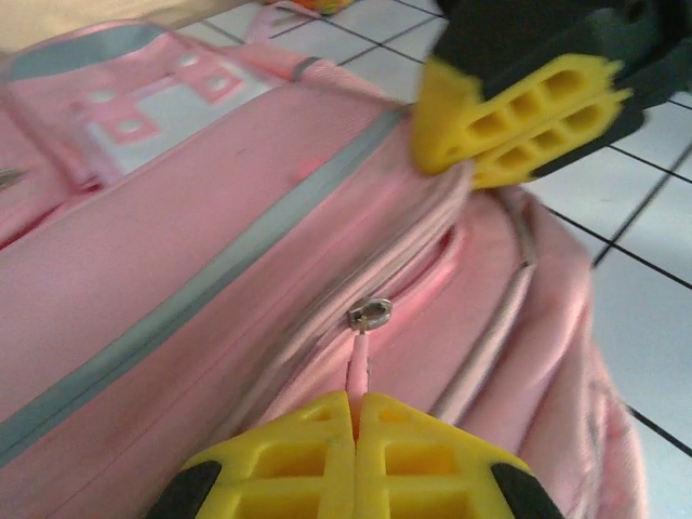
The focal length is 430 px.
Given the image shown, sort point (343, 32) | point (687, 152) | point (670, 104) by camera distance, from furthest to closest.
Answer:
point (343, 32) > point (670, 104) > point (687, 152)

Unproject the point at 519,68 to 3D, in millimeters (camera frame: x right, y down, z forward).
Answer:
(50, -55, 120)

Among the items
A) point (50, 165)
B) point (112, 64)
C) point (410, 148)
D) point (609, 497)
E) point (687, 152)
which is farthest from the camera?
point (687, 152)

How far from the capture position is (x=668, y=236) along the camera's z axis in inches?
11.13

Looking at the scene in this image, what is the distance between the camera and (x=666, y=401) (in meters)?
0.215

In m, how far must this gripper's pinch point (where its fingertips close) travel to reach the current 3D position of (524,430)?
0.056

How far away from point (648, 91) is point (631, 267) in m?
0.174

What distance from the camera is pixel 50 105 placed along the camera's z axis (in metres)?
0.240

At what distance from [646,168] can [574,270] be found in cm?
24.7

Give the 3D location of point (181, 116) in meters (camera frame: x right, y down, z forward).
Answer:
(-0.087, -0.078, 0.228)

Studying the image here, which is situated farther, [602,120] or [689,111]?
[689,111]

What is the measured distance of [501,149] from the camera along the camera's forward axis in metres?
0.146

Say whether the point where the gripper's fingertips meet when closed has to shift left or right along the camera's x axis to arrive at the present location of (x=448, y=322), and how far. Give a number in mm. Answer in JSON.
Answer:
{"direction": "right", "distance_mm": 32}

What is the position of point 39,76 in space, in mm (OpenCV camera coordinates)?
(-185, -113, 257)

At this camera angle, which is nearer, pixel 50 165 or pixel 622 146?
pixel 50 165

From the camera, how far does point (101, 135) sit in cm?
22.1

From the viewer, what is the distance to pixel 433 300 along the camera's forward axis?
0.142 metres

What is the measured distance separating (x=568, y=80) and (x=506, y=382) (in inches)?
3.60

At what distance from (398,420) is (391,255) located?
64mm

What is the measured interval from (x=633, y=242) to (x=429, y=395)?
23.6 cm

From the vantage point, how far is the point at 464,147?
5.65 inches

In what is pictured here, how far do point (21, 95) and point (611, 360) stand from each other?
363mm

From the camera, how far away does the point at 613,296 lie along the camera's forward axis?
0.255m

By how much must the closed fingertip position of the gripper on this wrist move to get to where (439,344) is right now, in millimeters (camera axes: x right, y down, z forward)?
(28, -9, 38)

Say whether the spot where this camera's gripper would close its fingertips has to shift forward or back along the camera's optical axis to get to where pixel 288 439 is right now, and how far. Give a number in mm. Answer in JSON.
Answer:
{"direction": "back", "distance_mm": 22}

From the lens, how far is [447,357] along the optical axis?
0.129 metres

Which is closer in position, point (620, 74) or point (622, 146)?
point (620, 74)
